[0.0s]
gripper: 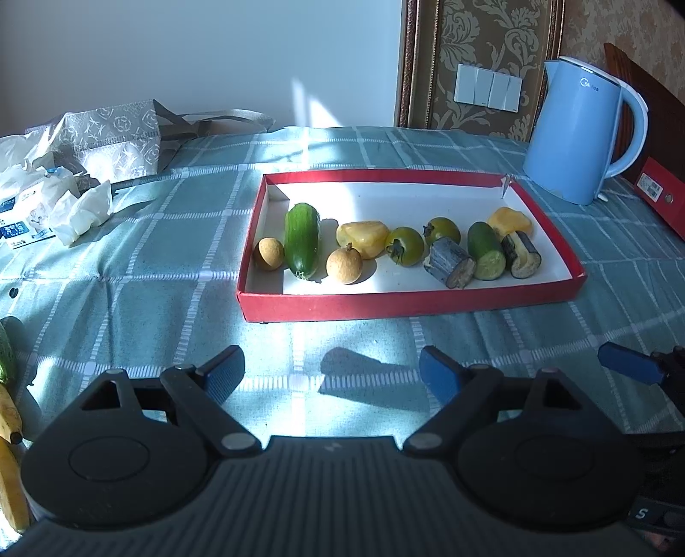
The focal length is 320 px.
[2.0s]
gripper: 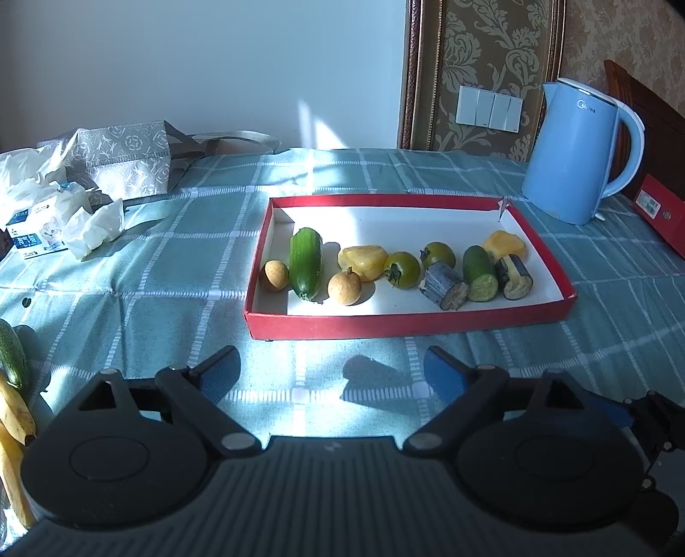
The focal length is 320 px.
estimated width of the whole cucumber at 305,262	0.03 m
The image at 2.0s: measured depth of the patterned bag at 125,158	0.41 m
